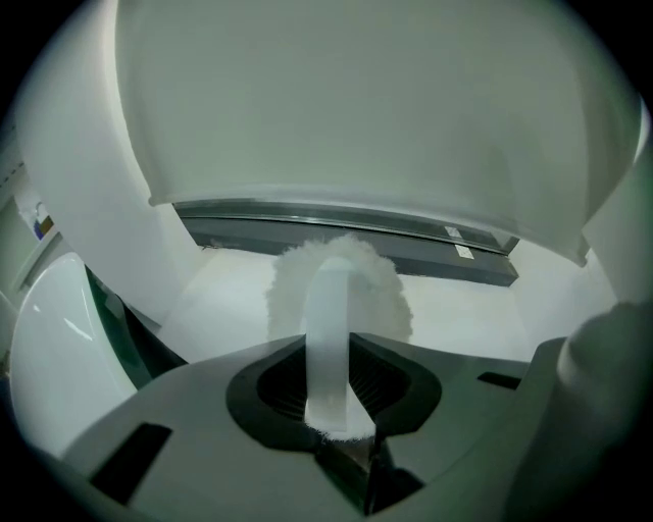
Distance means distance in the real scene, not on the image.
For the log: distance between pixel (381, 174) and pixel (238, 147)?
About 13.1 in.
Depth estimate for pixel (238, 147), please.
About 11.2 in from the camera.
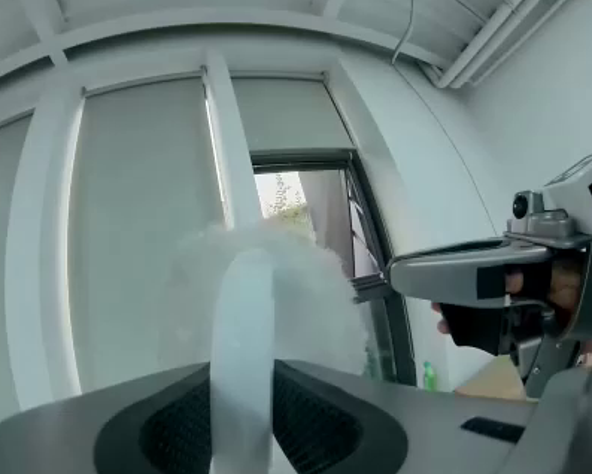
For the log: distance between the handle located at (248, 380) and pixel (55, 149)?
About 50.0 in.
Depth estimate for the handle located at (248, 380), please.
About 2.9 in from the camera.
